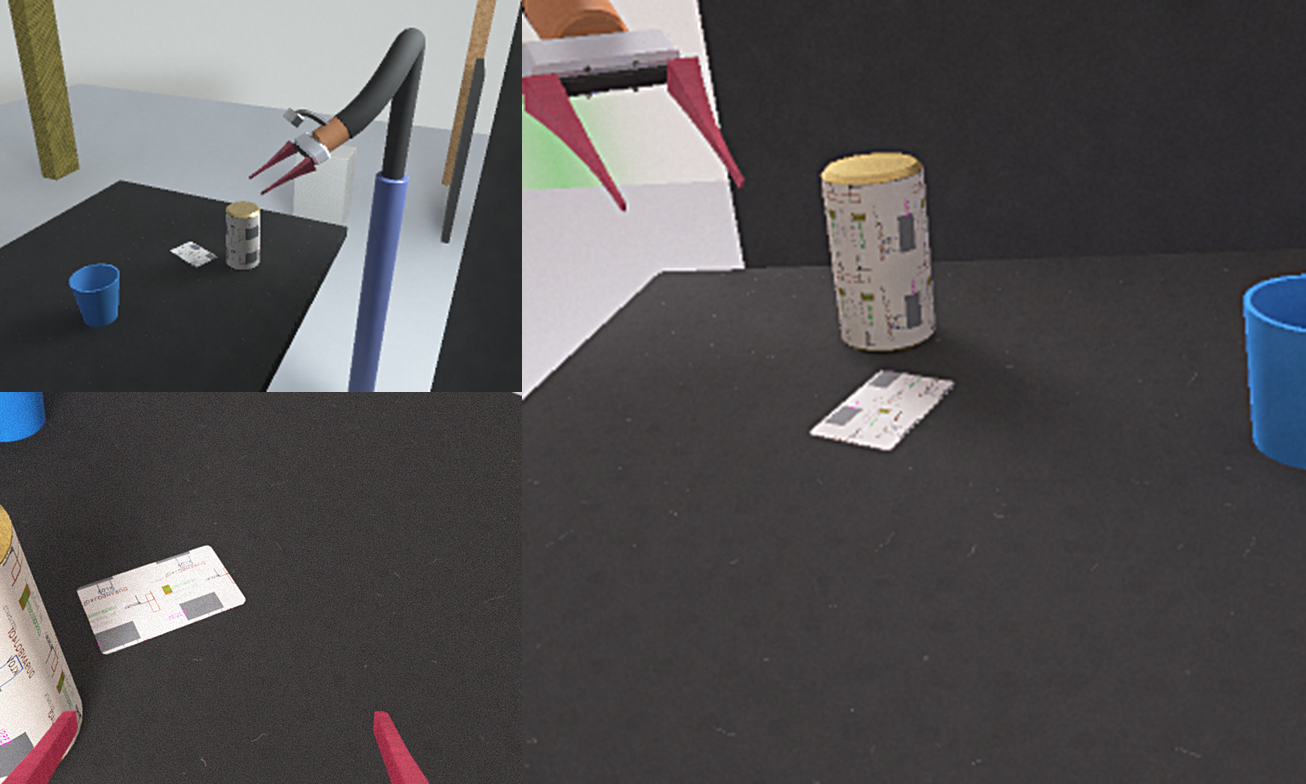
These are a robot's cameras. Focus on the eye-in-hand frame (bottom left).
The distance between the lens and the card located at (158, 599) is 32 centimeters.
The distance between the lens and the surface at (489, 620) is 32 centimeters.
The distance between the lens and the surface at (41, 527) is 37 centimeters.
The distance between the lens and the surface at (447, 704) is 28 centimeters.
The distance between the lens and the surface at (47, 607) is 32 centimeters.
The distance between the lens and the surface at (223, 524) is 37 centimeters.
